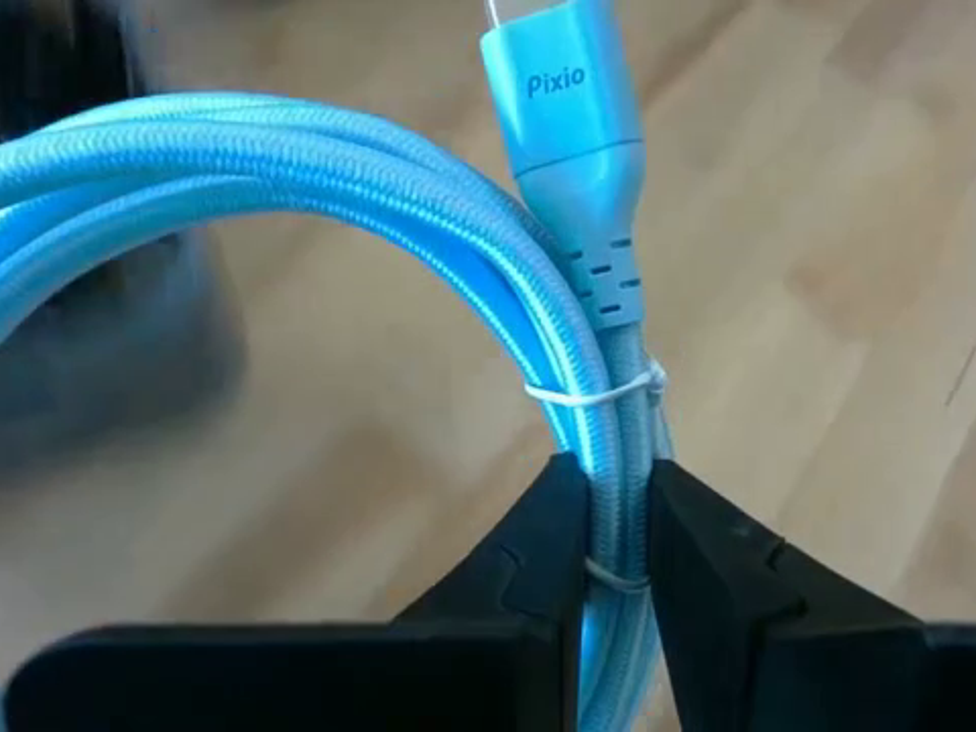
fingers -> the connector at (552,49): lateral, vertical, depth?
Left 1.0 cm, up 6.6 cm, forward 0.1 cm.

